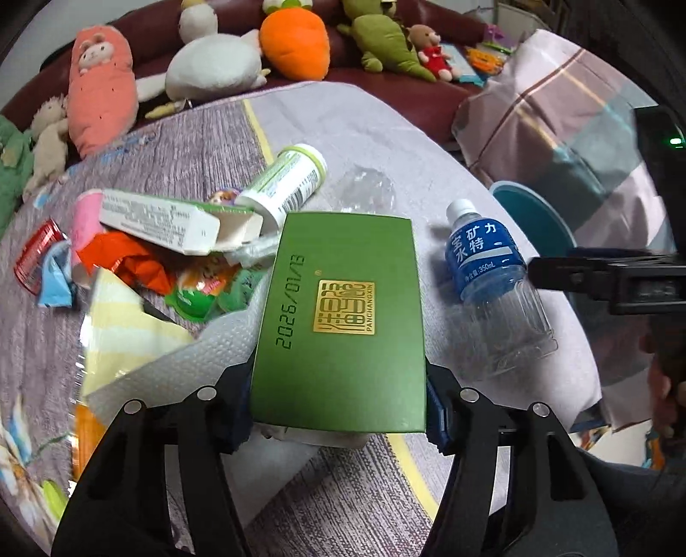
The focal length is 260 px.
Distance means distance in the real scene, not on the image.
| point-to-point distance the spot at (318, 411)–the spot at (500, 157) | 63 cm |
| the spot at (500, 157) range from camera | 47 cm |
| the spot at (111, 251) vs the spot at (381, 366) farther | the spot at (111, 251) |
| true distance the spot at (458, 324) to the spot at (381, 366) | 14 cm |
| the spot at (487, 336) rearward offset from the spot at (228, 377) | 11 cm |
